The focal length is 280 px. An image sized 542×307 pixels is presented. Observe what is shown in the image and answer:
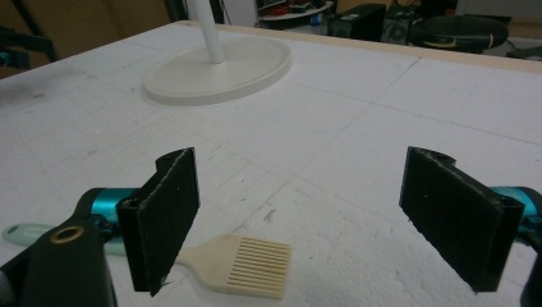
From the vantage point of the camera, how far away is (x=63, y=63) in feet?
1.759

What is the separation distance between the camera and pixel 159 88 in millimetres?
340

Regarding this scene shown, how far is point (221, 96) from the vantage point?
12.26 inches

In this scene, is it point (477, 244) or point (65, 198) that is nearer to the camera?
point (477, 244)

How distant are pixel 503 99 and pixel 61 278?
1.079ft

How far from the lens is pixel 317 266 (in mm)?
151

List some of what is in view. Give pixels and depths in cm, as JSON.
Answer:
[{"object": "brush", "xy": [247, 262], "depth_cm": 15.0}]

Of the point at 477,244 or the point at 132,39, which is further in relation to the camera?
the point at 132,39

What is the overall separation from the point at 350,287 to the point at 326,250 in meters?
0.024

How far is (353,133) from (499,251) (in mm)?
181

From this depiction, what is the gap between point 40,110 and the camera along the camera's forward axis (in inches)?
14.56

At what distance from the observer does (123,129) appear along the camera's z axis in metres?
0.298

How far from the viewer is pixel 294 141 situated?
0.794ft

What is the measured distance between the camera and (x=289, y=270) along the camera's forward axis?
0.495 feet

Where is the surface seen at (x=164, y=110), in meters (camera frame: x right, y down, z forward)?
(-0.122, -0.050, 0.319)

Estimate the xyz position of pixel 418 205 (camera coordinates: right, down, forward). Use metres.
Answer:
(0.050, 0.017, 0.092)

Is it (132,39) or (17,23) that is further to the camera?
(17,23)

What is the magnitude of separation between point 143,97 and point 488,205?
0.369 metres
